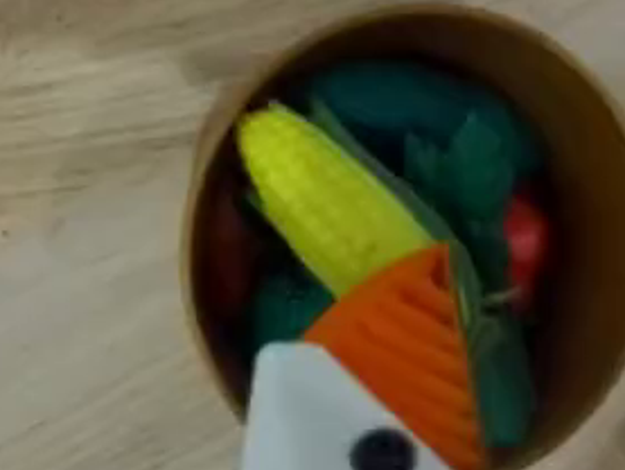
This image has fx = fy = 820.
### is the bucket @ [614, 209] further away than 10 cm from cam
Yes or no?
yes

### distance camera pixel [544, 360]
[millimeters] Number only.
301

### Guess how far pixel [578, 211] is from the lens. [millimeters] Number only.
293

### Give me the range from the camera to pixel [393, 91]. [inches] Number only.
10.2

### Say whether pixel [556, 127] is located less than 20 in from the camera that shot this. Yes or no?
yes

